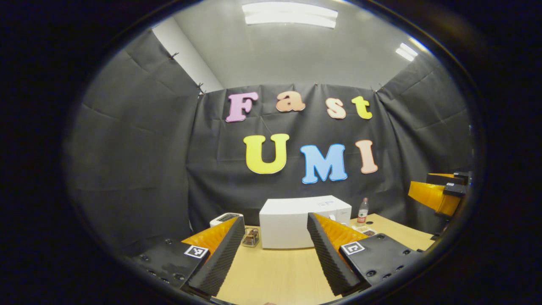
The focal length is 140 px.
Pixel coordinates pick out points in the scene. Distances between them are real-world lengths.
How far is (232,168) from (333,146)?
0.822 meters

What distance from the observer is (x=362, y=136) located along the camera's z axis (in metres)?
1.016

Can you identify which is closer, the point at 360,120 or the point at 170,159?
the point at 170,159

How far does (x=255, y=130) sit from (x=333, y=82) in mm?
2314

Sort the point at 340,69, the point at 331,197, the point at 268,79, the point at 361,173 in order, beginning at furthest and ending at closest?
the point at 268,79 → the point at 340,69 → the point at 361,173 → the point at 331,197

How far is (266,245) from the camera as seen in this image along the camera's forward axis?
1.798 feet

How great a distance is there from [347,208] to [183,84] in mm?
1662

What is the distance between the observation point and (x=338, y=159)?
97.5cm

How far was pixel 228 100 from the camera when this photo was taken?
1.212 metres

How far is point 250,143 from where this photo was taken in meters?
1.052

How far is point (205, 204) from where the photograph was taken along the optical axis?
3.068ft

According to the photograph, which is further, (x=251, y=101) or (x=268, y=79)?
(x=268, y=79)

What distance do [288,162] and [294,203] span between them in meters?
0.380

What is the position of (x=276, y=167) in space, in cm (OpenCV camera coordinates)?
(3.8, 9.9, 98.5)

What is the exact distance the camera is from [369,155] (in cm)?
96.0

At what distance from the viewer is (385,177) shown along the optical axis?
875mm

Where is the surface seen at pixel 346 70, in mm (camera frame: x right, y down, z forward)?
(1432, -1835, 1780)

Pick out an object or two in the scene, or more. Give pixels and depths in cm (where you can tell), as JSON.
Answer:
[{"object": "white microwave", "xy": [296, 222], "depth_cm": 54.6}, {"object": "wooden table", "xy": [275, 270]}, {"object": "dish", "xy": [365, 230], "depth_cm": 56.7}, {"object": "small rack", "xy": [251, 237], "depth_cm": 58.9}, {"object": "bottle", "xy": [363, 211], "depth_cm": 66.7}]
